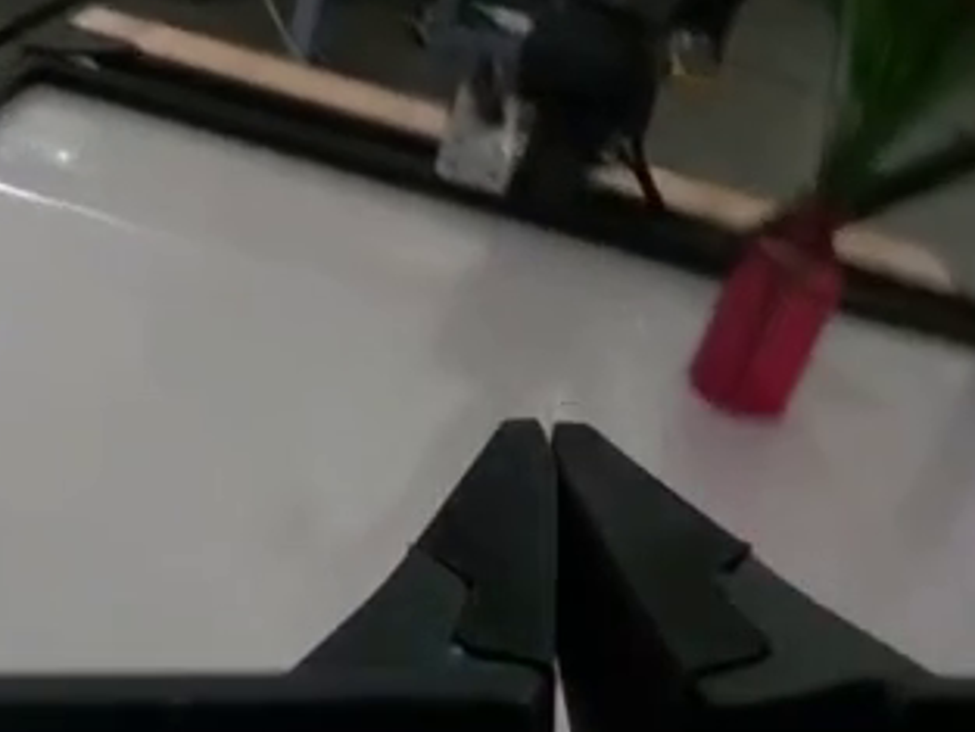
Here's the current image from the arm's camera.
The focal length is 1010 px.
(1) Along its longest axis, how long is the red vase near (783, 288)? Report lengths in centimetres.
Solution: Around 11.8 centimetres.
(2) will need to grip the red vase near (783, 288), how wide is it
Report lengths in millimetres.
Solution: Around 57 millimetres.
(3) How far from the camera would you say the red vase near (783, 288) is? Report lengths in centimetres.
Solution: Around 54.5 centimetres.
